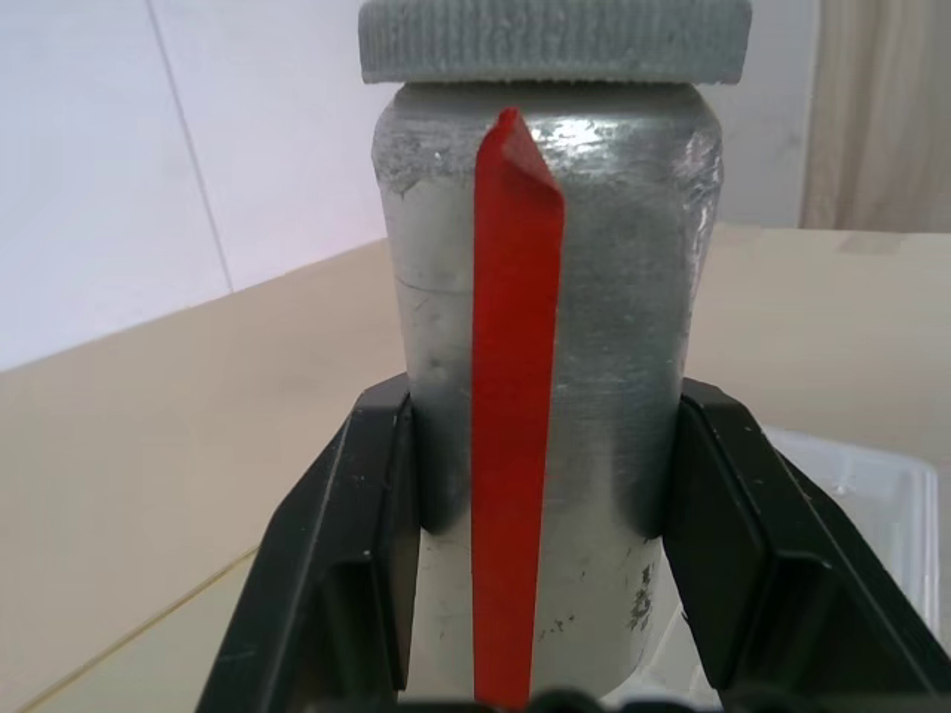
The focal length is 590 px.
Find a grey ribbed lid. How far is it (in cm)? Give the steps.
Location: (413, 40)
Opposite edges: (360, 41), (746, 41)
Size in the image = 746 − 360 = 386 px
Physical size ≈ 4.1 cm
Distance = focal length × physical size ÷ size in the image = 590 × 4.1 ÷ 386 = 6.3 cm
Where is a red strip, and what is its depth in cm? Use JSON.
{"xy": [516, 489], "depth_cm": 7.0}
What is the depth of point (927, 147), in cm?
95.9
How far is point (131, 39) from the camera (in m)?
0.540
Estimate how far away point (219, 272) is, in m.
0.635
